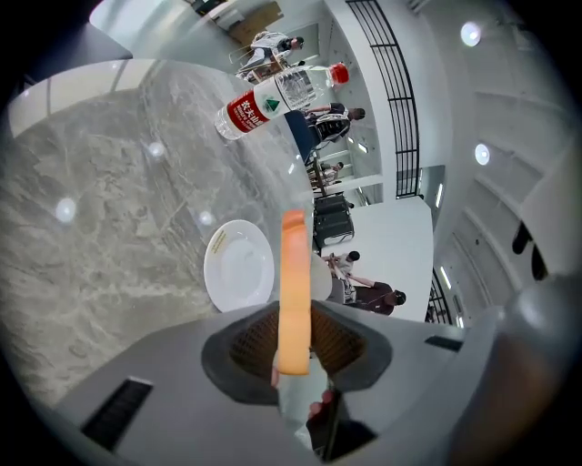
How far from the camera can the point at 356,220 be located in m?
3.691

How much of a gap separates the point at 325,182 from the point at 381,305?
2.365m

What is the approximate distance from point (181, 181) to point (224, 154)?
0.341 ft

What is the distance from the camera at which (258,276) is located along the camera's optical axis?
0.232 m

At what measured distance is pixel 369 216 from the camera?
3.616 meters

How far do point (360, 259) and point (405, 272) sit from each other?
100.6 cm

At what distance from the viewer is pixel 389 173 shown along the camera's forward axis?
337.1 cm

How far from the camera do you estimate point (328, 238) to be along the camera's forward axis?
11.171 ft

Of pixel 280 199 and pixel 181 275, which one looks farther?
pixel 280 199

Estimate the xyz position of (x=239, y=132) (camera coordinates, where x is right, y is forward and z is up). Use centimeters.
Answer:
(-9.2, 20.2, 17.8)

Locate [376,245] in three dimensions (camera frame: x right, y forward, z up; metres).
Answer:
(2.021, 2.990, -0.287)

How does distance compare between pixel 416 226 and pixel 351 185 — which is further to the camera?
pixel 351 185

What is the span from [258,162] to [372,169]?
195.05 inches

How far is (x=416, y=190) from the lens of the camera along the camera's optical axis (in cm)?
354.2

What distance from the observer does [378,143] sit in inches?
116.88

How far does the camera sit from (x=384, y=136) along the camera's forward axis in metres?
2.777

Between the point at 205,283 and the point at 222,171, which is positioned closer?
the point at 205,283

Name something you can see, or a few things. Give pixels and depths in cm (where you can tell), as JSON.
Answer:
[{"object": "bread", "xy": [293, 291]}, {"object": "plate", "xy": [237, 263], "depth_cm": 19.4}]
